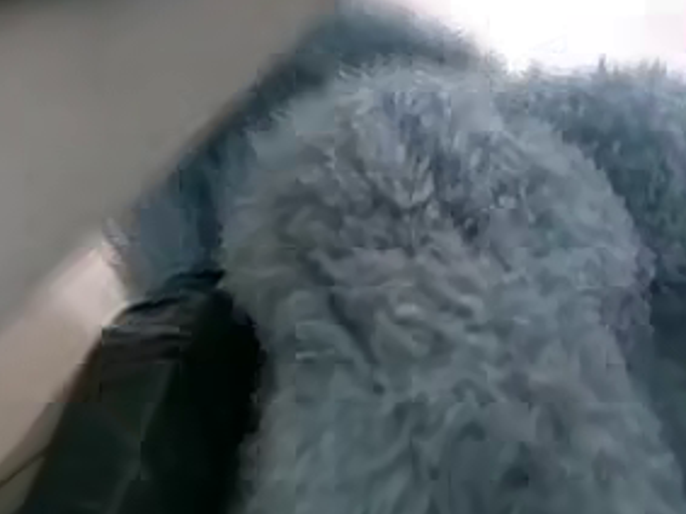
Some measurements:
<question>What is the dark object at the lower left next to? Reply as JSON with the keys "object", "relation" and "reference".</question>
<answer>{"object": "dark object", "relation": "next to", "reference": "fluffy blue-grey item"}</answer>
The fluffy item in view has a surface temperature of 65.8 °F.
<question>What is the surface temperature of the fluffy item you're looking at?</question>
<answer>65.8 °F</answer>
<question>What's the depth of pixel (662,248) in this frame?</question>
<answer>About 0.091 metres from the camera.</answer>
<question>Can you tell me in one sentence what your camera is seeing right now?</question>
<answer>A blurry close-up of a fluffy blue-grey item fills most of the view, with a dark smooth object at the lower left and a plain pale surface at the upper left.</answer>
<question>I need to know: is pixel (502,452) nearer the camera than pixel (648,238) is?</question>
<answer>yep</answer>
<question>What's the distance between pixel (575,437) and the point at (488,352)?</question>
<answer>Looks like 0.009 metres.</answer>
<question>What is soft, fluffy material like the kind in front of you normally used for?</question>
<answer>It is normally used to make things soft and warm, such as blankets, cushions or plush toys.</answer>
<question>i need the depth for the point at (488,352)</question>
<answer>Around 0.071 metres.</answer>
